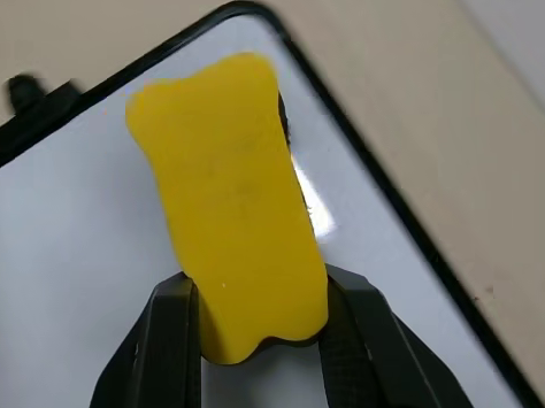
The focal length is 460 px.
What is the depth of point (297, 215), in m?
0.091
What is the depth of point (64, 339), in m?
0.121
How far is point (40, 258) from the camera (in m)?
0.125
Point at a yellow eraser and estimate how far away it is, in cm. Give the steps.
Position in the image: (208, 131)
Edges: (193, 75), (279, 337)
Size in pixels = √((279 - 193)² + (337 - 75)²) = 276 px
True size ≈ 5.7 cm
Distance from the camera = focal length × true size / size in pixels = 460 × 5.7 / 276 = 9.5 cm
